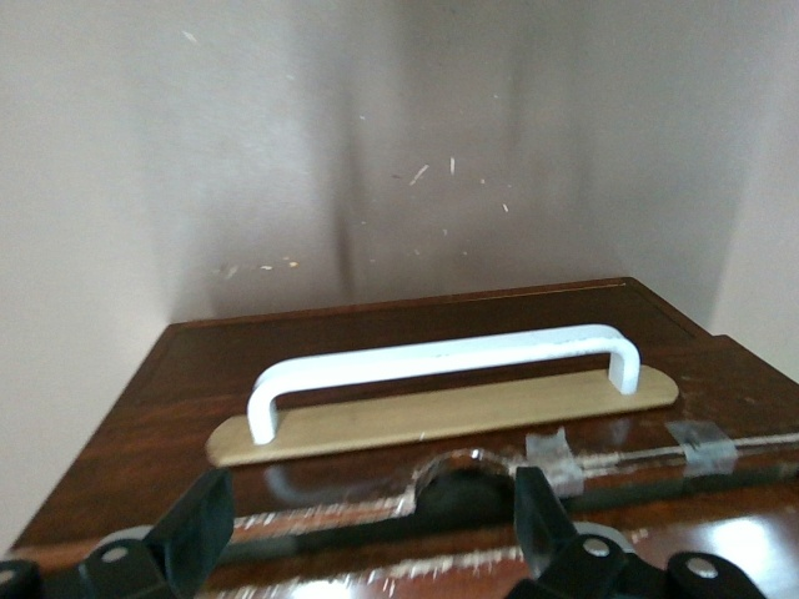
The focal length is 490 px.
Q1. How far ahead of the fingertips is the white handle at [445, 366], measured along the gripper's pointing direction? In inches, please.
A1. 1.6

Q2. What vertical offset, in the gripper frame, lies between the white handle at [445, 366] and the gripper's approach axis? In inches, please. Use signs: + is up.
A2. 1.3

Q3. Relative to the gripper, is the white handle at [445, 366] on the left? True or false?
A3. false

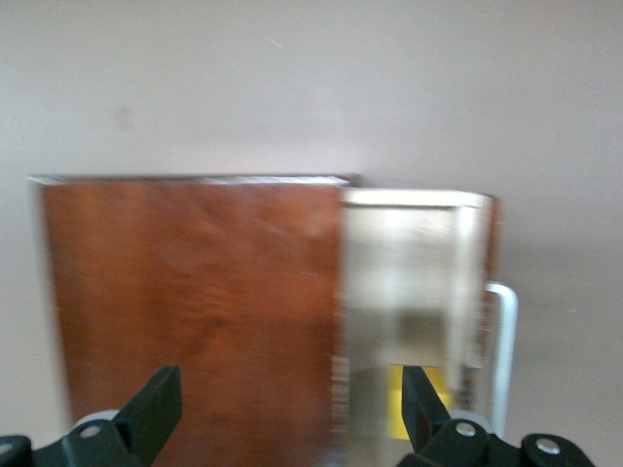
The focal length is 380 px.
Q4. How far ahead of the fingertips is the pale wood tray at [398, 263], measured along the gripper's pointing direction? In inches, please.
A4. 8.7

Q5. What vertical offset, in the gripper frame, lies between the pale wood tray at [398, 263] and the gripper's approach axis? In inches, please. Use signs: + is up.
A5. 0.7

Q6. Relative to the gripper, is the pale wood tray at [398, 263] on the left? True or false?
A6. false

